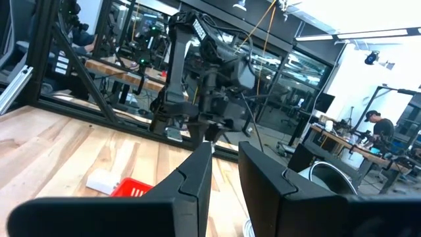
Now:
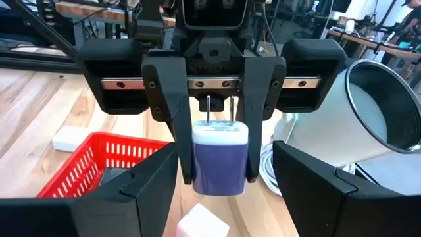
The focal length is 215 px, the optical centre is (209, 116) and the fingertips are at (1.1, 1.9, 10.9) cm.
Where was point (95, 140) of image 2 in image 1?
[126, 184]
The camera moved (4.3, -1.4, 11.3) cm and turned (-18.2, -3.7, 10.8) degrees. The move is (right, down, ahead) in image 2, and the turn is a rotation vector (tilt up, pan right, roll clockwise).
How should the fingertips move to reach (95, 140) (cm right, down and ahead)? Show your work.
In image 1: (126, 184)
Lens distortion: small
With the camera's turn undone = (126, 184) rotated by (18.2, 3.7, -10.8) degrees = (153, 125)
Shift in x = 153 - 95 = 58 px
Pixels from centre = 153 - 209 = -56 px
Depth = (focal length * move right - pixels from centre * move ahead) / shift = (215 * 4.3 - (-56) * 11.3) / 58 = (924.5 - (-632.8)) / 58 = 1557.3 / 58 = 26.8 cm
Right of the camera = (x - centre x) * depth / focal length = (95 - 209) * 26.8 / 215 = -14.2 cm
Down from the camera = (y - centre y) * depth / focal length = (140 - 116) * 26.8 / 215 = 3.0 cm
Offset = (right, down, depth) - fingertips = (-14.2, 3.0, 26.8) - (1.1, 1.9, 10.9) = (-15.3, 1.1, 15.9) cm
Is that point where the fingertips would close? no
